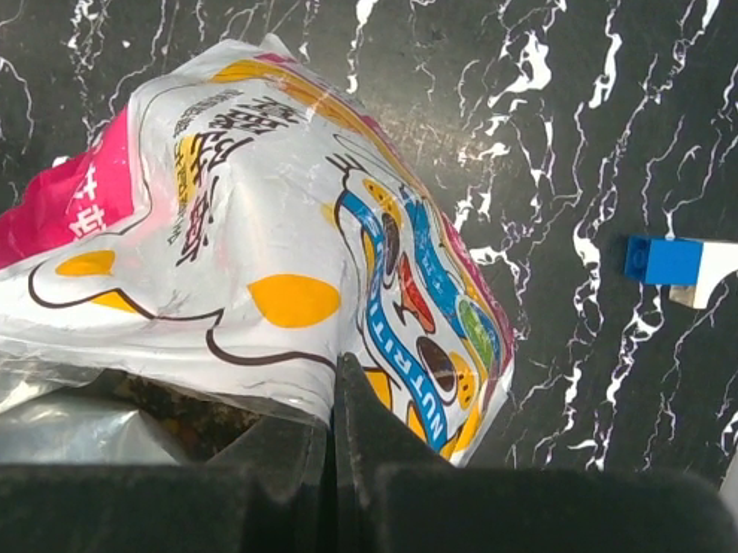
(1) Now determine: pixel column 9, row 488 or pixel column 519, row 343, which is farther from the camera?
Solution: Pixel column 519, row 343
(2) From the camera, how far is the pouch at pixel column 249, row 254, in inches?
Solution: 5.4 inches
(3) Please give distance of pixel column 298, row 222 from pixel column 374, row 273. Measure in inches.
Solution: 1.2 inches
(4) Looking at this photo, what's the depth of pixel column 400, row 24, in inches?
Solution: 16.2 inches
(5) How far away does pixel column 389, row 443 sit from the point where this was shot, in inches?
Solution: 3.4 inches
